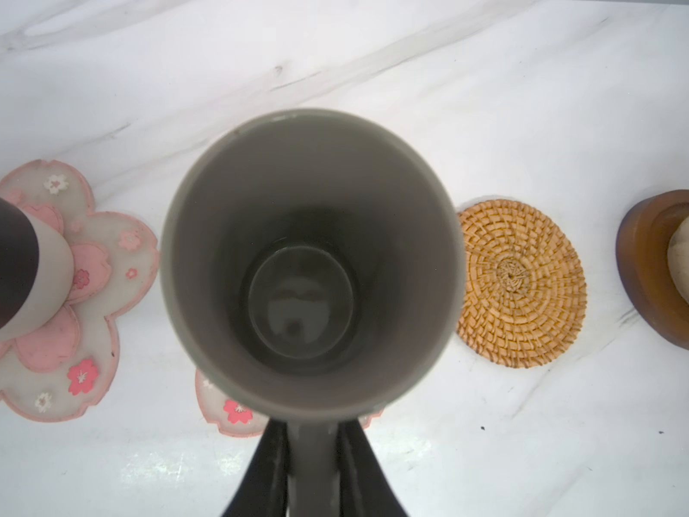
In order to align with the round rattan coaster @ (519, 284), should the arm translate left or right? Right.
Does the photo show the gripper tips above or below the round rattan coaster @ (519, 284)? Below.
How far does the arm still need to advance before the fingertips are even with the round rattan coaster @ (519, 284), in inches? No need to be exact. Approximately 4 inches.
